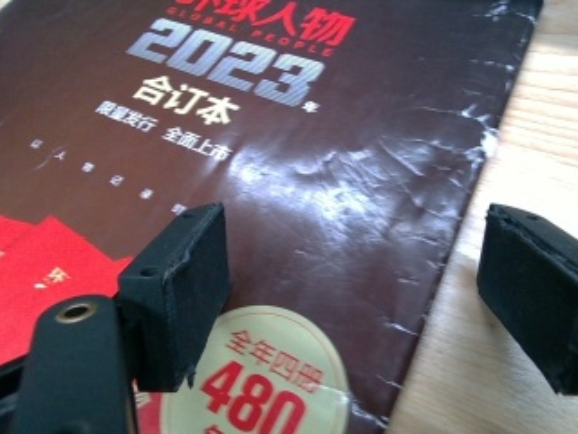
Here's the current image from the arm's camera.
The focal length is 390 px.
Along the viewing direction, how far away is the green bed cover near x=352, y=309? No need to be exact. Green bed cover not visible.
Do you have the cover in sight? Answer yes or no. Yes.
